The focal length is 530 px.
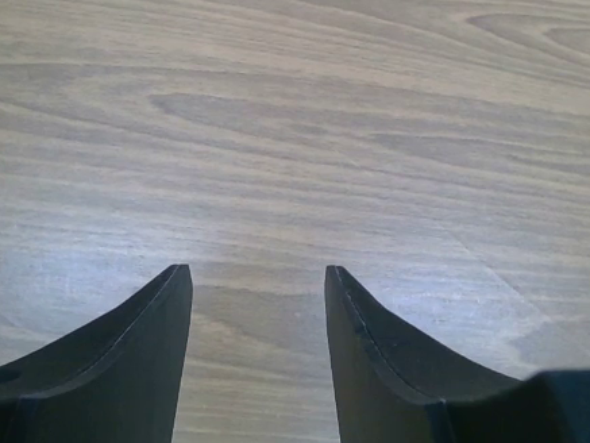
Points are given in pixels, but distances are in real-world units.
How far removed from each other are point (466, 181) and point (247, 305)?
0.428ft

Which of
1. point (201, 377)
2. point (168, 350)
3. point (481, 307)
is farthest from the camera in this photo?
point (481, 307)

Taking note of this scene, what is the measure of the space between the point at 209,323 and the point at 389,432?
198mm

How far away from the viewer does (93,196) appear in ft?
0.827

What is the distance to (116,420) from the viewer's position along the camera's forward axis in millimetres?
80

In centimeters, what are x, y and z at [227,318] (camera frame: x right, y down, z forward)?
(-3.3, 4.6, 25.5)

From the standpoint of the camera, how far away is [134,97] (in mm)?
260

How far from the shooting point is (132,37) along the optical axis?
26.3 cm

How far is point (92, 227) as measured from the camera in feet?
0.822

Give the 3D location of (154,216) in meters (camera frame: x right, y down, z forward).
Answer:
(-0.068, -0.002, 0.255)

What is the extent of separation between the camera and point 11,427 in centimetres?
4.9

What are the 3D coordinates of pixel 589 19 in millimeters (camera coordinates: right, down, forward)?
(167, -115, 301)

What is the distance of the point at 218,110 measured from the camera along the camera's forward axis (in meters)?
0.265

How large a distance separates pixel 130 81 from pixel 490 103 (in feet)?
0.623

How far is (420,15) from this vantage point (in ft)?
0.940

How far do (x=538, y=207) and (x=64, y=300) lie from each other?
24.5 centimetres

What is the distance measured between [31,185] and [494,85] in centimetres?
24.5

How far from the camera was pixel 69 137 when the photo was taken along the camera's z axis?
0.254m

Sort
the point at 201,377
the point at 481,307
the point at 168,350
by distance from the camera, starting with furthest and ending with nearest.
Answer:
the point at 481,307 → the point at 201,377 → the point at 168,350

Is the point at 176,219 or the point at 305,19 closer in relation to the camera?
the point at 176,219

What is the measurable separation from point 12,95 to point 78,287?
0.327 ft

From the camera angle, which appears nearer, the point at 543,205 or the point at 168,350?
the point at 168,350
